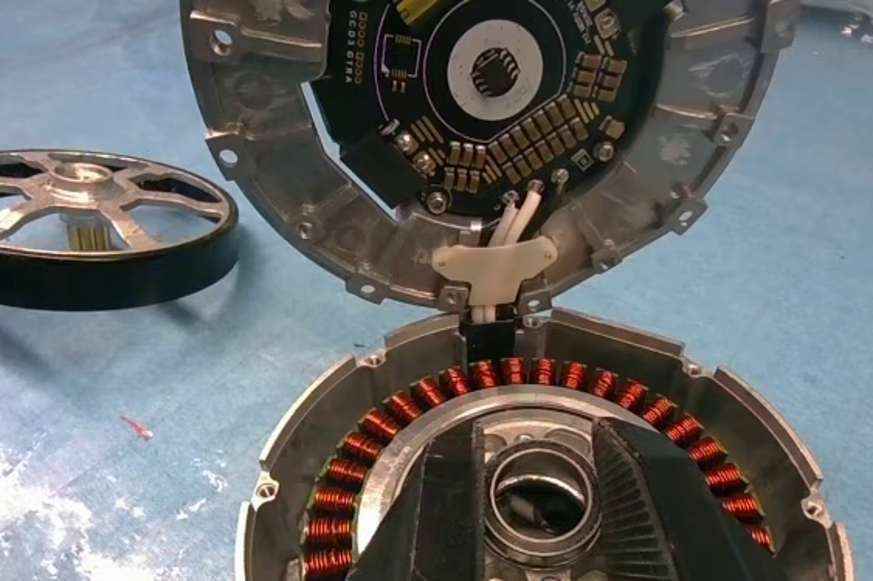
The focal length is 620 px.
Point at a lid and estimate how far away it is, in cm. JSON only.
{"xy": [380, 127], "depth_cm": 10.6}
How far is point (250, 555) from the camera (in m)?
0.097
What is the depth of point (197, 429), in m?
0.152
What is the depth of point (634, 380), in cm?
13.1
